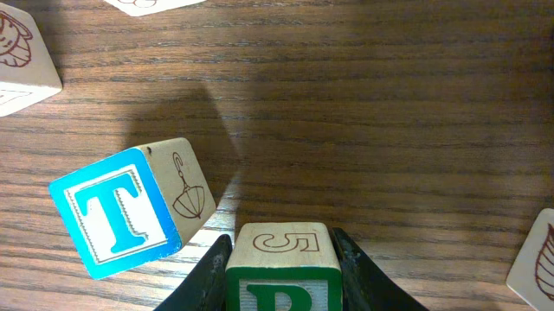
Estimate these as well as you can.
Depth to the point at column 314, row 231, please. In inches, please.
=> about 3.6 inches
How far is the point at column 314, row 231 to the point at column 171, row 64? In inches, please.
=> about 3.0 inches
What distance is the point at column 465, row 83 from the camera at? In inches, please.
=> about 3.5 inches
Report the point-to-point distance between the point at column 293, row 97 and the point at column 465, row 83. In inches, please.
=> about 2.2 inches
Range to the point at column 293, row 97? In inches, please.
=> about 3.7 inches
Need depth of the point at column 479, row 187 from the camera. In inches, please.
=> about 3.7 inches
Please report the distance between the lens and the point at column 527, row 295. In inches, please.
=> about 3.4 inches
